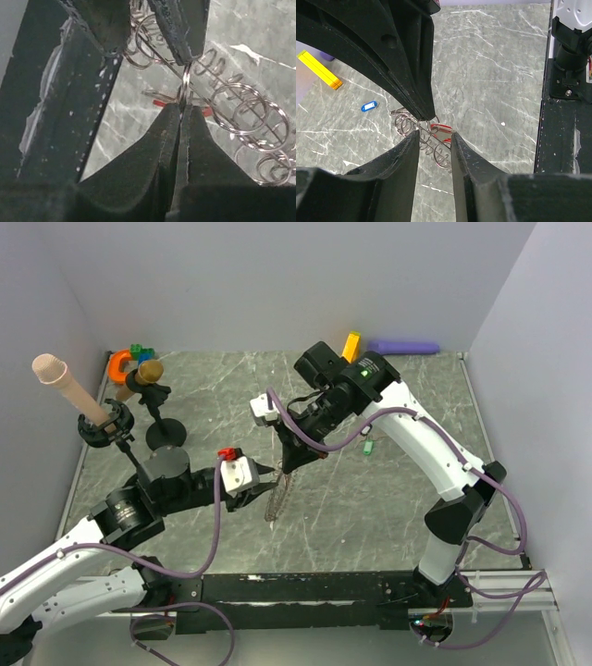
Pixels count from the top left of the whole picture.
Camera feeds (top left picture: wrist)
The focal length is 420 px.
Operator: Pick the farther one: the point at (290, 22) or the point at (26, 145). Tell me briefly.
Robot: the point at (26, 145)
Operator: please estimate depth for the point at (5, 152)
Tell me briefly.
Robot: Around 48.7 cm.
Operator: For this image, determine the depth of the point at (278, 142). Tell me briefly.
Robot: Around 41.1 cm.
Operator: Which would the camera see as farther away: the point at (186, 37) or the point at (52, 93)? Tell me briefly.
Robot: The point at (52, 93) is more distant.
Operator: Checking: how far is the point at (287, 158) from my camera right now? Tell me briefly.
Robot: Estimated at 40.9 cm.
Operator: How distant is the point at (186, 37) from the point at (290, 22)? Tell me briefly.
Robot: The distance is about 31.0 cm.
